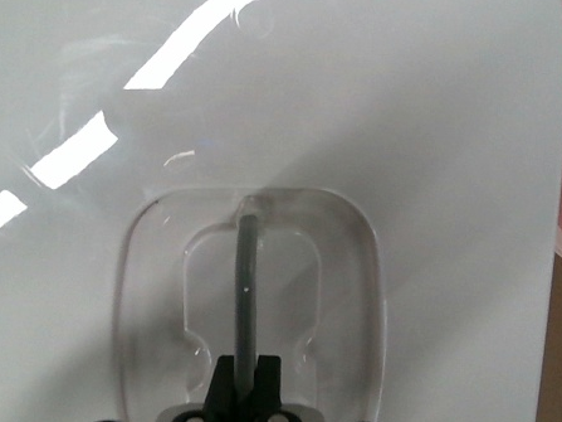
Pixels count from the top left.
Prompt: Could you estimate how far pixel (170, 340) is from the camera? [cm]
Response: 17.7 cm

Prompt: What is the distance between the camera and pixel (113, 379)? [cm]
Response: 17.5 cm

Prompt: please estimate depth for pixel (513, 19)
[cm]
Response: 16.0 cm

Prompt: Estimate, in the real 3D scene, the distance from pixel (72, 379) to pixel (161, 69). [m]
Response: 0.111 m

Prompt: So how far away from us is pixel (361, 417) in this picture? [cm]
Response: 19.1 cm

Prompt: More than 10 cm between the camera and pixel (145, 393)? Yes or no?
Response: yes

